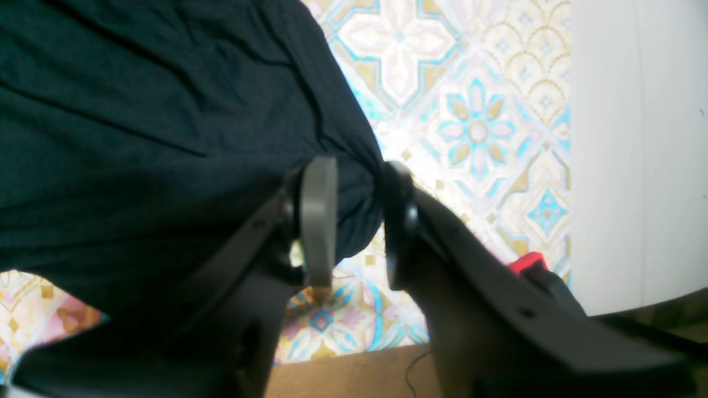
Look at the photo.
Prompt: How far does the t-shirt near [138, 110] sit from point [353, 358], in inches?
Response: 7.9 inches

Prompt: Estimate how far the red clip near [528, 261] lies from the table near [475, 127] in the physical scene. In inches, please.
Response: 4.5 inches

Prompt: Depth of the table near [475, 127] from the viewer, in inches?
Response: 9.0 inches

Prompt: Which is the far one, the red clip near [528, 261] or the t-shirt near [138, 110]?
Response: the red clip

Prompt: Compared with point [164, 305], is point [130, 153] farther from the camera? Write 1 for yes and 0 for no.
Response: 1

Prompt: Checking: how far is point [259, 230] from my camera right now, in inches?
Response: 3.3 inches

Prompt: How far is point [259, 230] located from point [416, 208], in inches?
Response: 1.8 inches

